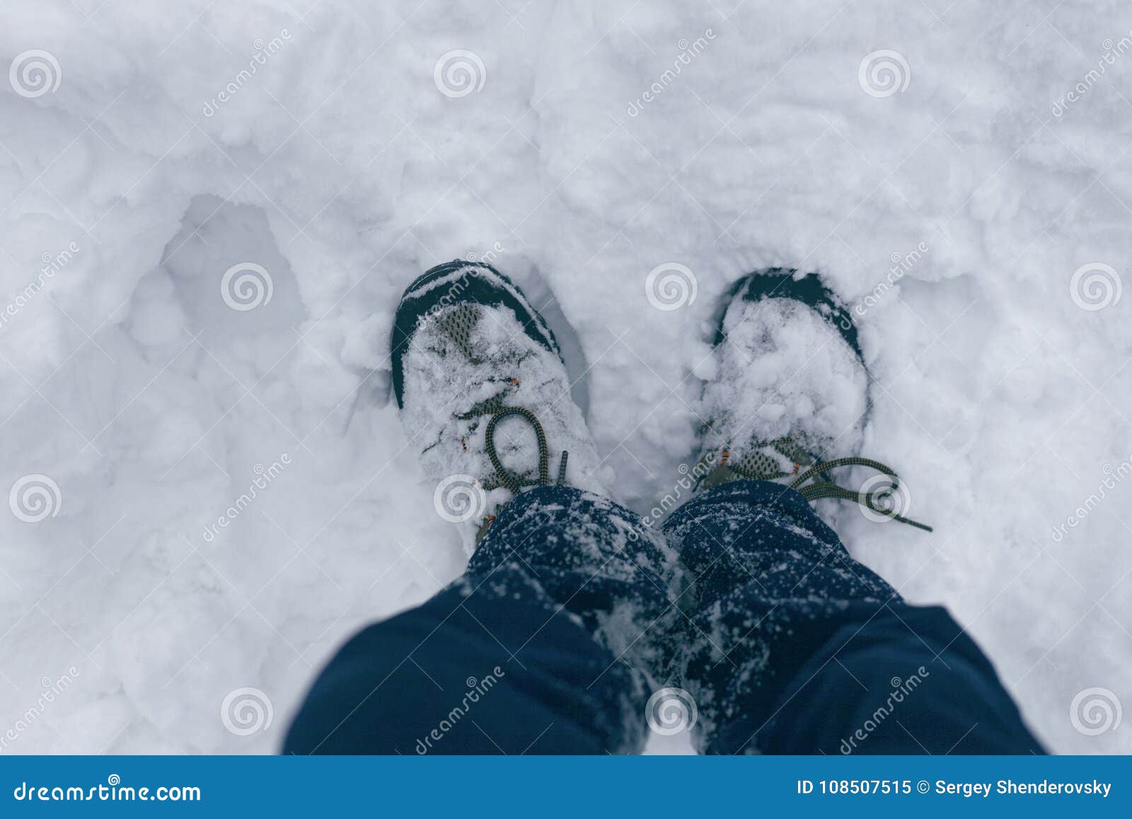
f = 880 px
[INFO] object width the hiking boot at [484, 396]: 0.12m
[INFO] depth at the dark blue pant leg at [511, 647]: 0.40m
